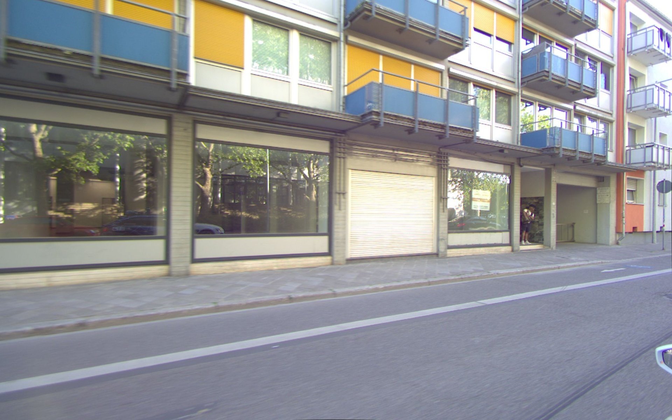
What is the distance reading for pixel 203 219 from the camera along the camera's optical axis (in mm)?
20920

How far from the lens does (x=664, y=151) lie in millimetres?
17840

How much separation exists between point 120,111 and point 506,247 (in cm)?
1313

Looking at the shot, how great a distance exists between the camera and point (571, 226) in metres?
18.9

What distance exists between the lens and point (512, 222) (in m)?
13.5

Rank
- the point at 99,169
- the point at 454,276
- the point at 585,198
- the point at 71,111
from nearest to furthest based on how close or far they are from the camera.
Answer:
the point at 71,111, the point at 454,276, the point at 99,169, the point at 585,198

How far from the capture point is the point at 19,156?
392 inches

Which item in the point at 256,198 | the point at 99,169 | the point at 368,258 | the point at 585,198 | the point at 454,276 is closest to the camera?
the point at 454,276

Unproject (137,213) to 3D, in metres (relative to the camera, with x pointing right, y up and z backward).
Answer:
(-11.21, -0.05, -19.20)

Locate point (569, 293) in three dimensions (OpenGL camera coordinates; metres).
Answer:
(4.62, -1.55, -6.91)

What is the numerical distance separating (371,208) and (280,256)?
305 cm

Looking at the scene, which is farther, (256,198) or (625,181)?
(625,181)

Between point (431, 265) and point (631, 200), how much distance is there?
16.4 meters

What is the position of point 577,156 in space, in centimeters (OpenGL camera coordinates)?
(941, 211, -1356)

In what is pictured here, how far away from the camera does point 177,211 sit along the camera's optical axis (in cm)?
747

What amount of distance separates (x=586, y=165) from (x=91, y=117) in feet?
61.5

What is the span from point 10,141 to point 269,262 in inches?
305

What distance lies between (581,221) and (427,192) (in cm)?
1244

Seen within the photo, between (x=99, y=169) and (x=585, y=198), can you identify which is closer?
(x=99, y=169)

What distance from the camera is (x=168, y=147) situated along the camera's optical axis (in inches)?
293

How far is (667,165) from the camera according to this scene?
20917mm

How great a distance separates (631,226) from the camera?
18.6 meters
